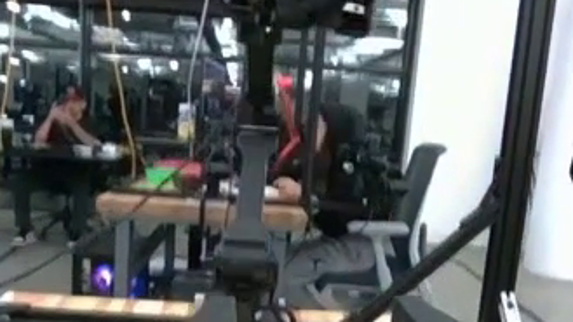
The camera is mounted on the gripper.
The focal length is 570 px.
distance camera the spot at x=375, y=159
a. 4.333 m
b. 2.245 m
b.
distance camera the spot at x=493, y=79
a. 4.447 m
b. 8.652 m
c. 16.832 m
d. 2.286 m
a.
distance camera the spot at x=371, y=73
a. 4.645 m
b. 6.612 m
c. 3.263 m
a.
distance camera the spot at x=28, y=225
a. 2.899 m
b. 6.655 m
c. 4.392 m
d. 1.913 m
c.
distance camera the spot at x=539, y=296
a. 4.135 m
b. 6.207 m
a.
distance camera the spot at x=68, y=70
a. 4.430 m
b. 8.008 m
a.
